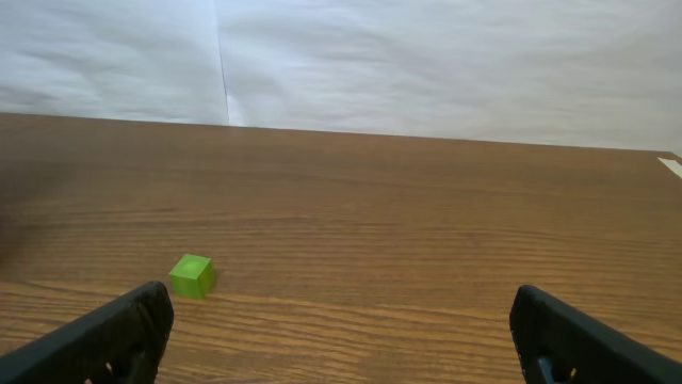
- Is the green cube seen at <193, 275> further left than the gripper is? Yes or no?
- Yes.
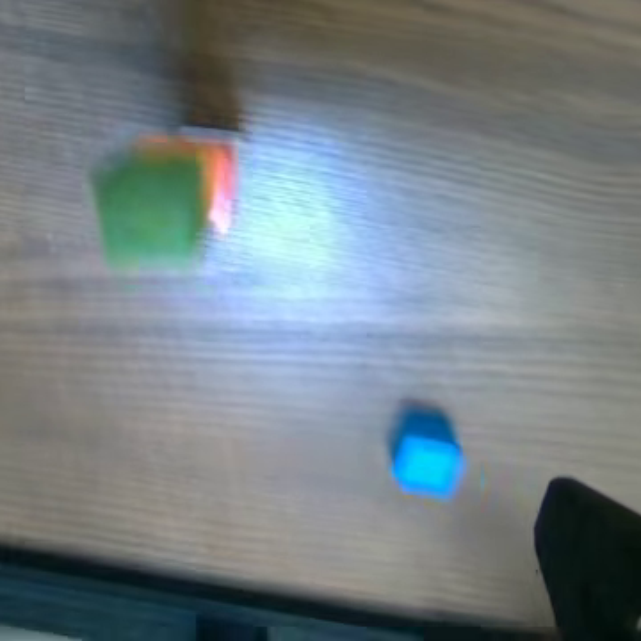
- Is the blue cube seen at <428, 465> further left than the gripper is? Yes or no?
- No.
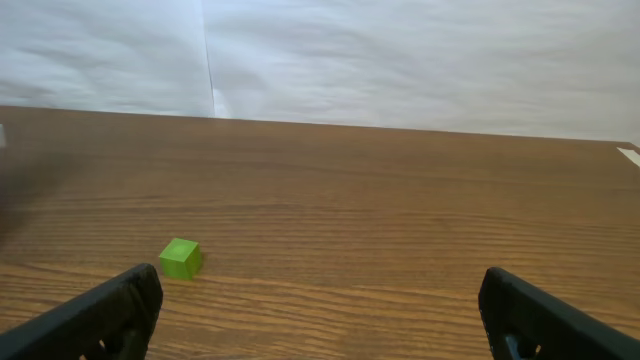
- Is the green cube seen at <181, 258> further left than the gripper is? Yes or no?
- Yes.
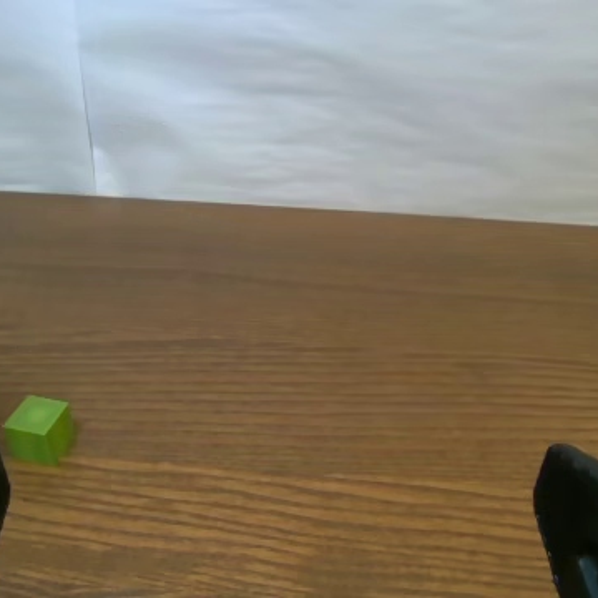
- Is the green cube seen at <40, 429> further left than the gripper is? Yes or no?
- Yes.
